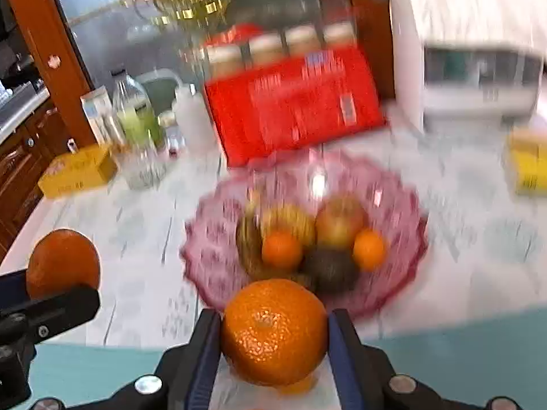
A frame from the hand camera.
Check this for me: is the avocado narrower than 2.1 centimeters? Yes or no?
no
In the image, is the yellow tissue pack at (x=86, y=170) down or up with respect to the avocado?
up
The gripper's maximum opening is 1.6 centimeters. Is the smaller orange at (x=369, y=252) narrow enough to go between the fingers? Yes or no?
no
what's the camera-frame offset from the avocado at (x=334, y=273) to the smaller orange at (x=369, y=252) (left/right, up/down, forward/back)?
right 3.9 centimeters / up 1.9 centimeters / forward 1.0 centimeters
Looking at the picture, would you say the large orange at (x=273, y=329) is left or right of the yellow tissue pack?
right
